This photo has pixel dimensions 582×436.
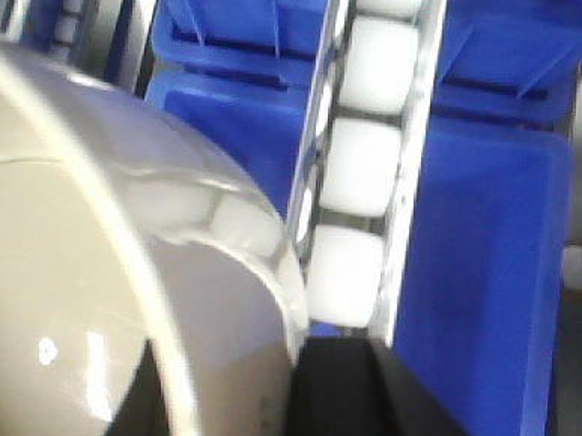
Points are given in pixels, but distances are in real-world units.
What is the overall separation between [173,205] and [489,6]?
0.443m

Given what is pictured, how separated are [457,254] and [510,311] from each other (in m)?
0.106

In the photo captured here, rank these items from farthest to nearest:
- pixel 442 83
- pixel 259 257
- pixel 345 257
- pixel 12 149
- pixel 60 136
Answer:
1. pixel 442 83
2. pixel 345 257
3. pixel 12 149
4. pixel 259 257
5. pixel 60 136

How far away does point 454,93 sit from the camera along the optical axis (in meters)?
0.587

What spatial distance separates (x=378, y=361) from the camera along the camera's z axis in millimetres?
110

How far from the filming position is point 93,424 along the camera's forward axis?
6.67 inches

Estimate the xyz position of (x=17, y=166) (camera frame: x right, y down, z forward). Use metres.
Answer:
(-0.062, -0.012, 0.168)

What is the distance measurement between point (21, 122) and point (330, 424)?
0.091 metres

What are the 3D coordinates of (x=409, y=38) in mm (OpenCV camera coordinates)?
(40, -61, 254)

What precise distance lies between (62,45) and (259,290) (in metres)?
0.789

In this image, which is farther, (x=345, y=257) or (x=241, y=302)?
(x=345, y=257)

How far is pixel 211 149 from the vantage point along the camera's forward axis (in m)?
0.125

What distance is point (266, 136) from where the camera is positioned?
0.678m

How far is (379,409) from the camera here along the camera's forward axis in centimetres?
10.0

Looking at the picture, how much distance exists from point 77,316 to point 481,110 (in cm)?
47.7

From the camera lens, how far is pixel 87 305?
0.169 m

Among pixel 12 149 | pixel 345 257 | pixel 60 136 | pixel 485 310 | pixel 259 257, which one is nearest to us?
pixel 60 136

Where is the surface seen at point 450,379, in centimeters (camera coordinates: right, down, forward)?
(14.6, 14.8, 69.8)

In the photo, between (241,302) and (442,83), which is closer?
(241,302)

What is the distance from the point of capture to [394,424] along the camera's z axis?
93mm

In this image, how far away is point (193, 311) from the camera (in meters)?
0.082

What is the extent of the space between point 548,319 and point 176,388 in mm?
539

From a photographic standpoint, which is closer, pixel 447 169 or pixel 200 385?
pixel 200 385
